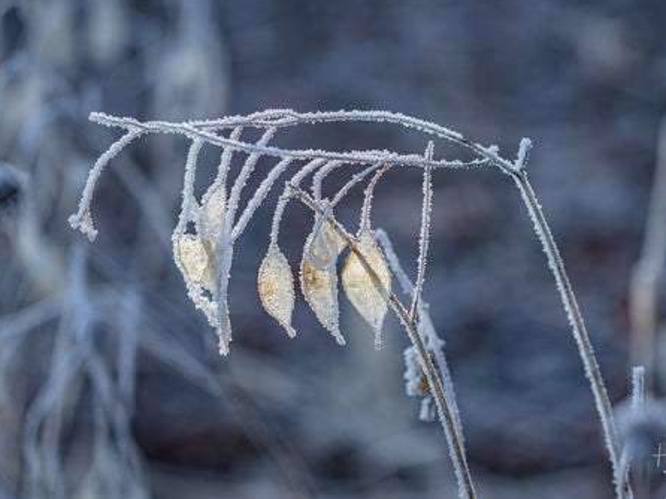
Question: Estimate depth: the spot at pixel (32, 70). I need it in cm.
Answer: 33.5 centimetres

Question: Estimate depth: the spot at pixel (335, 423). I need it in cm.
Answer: 44.9 centimetres

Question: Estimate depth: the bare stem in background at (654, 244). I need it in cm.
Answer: 31.6 centimetres

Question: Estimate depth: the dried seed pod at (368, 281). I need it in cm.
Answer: 18.5 centimetres

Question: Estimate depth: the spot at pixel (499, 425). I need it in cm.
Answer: 45.3 centimetres

